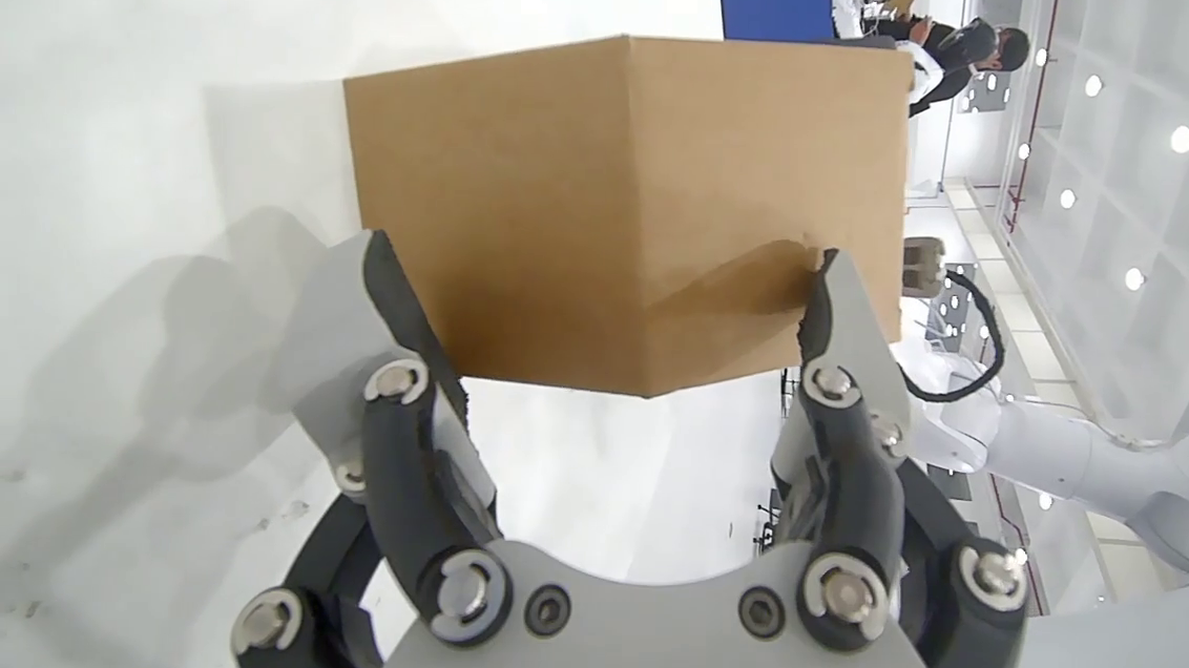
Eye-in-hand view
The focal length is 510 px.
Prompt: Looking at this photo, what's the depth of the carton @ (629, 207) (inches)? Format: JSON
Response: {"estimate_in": 4.1}

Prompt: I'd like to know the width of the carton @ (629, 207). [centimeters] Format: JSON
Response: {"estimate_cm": 7.6}

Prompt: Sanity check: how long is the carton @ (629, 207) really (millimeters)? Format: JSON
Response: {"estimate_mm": 147}

